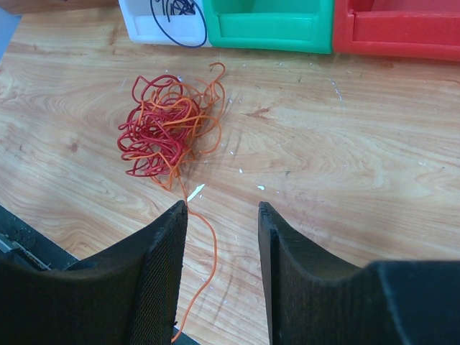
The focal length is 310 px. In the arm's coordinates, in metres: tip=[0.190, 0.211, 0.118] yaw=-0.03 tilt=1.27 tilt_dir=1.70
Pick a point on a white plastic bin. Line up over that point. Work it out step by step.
White plastic bin: pixel (184, 28)
Spot straight below the gripper: (291, 240)
Gap right in the picture: about -0.083 m
Gap up in the picture: about 0.210 m
Picture right, in the arm's axes = (cos(yaw), sin(yaw)) = (cos(-0.03), sin(-0.03)) = (1.000, -0.030)
Picture up, in the arm's axes = (-sin(yaw), cos(yaw)) = (0.030, 1.000)
Move = gap right * picture right + gap up * picture up = -0.083 * (1.000, -0.030) + 0.210 * (0.030, 1.000) = (-0.077, 0.212) m
New position = tip + move = (0.190, 0.211) + (-0.077, 0.212) = (0.113, 0.423) m
Distance to move = sqrt((-0.077)^2 + 0.212^2) = 0.226 m
Lined up before moving (within 0.02 m)? 0.226 >= 0.02, so no
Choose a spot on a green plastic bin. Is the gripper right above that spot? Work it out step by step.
Green plastic bin: pixel (260, 24)
Spot straight below the gripper: (291, 240)
Gap right in the picture: about -0.001 m
Gap up in the picture: about 0.175 m
Picture right, in the arm's axes = (cos(yaw), sin(yaw)) = (cos(-0.03), sin(-0.03)) = (1.000, -0.030)
Picture up, in the arm's axes = (-sin(yaw), cos(yaw)) = (0.030, 1.000)
Move = gap right * picture right + gap up * picture up = -0.001 * (1.000, -0.030) + 0.175 * (0.030, 1.000) = (0.004, 0.175) m
New position = tip + move = (0.190, 0.211) + (0.004, 0.175) = (0.194, 0.386) m
Distance to move = sqrt(0.004^2 + 0.175^2) = 0.175 m
Lined up (within 0.02 m)? 0.175 >= 0.02, so no
